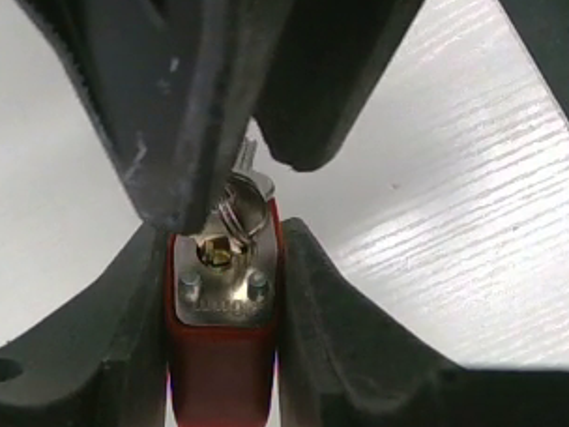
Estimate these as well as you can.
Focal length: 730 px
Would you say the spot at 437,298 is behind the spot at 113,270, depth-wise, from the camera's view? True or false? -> True
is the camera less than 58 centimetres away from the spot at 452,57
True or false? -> True
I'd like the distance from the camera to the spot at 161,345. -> Along the camera's viewing axis, the spot at 161,345 is 11.5 centimetres out.
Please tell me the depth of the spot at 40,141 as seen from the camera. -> The picture puts the spot at 40,141 at a depth of 29.0 centimetres.
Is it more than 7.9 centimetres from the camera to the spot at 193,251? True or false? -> True
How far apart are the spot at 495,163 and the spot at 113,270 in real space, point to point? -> The Euclidean distance from the spot at 495,163 to the spot at 113,270 measures 19.1 centimetres.
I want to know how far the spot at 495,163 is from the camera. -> The z-distance from the camera to the spot at 495,163 is 27.1 centimetres.
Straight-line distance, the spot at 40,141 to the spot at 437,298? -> The vector from the spot at 40,141 to the spot at 437,298 has a length of 16.6 centimetres.
